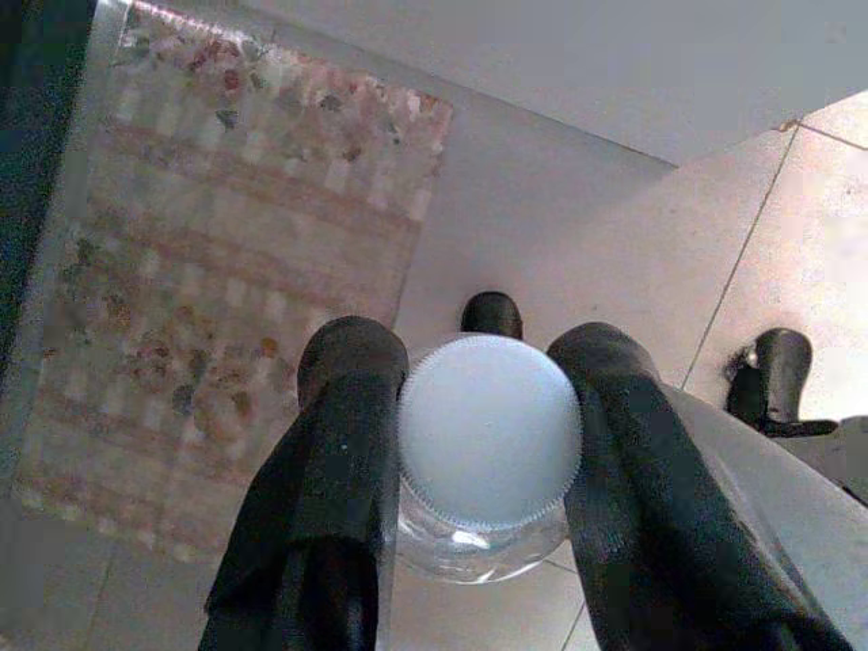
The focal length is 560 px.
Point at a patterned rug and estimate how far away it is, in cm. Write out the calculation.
Location: (263, 175)
Endpoints: (145, 543), (295, 52)
Size in pixels = √((295 - 145)² + (543 - 52)²) = 513 px
True size ≈ 62.0 cm
Depth = focal length × true size / size in pixels = 560 × 62.0 / 513 = 67.7 cm
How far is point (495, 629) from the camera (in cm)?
70.1
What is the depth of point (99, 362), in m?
0.66
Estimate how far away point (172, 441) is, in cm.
67.3
